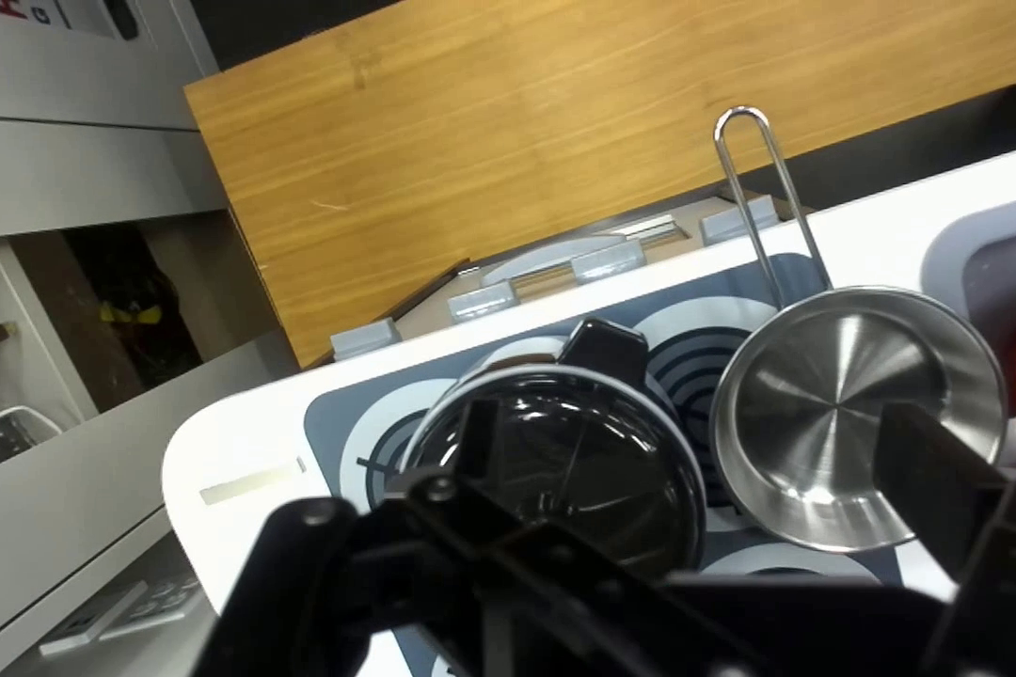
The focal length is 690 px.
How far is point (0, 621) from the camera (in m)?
0.538
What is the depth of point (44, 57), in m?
0.770
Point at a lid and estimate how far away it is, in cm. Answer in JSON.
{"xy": [575, 454], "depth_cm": 26.0}
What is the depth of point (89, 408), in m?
0.731
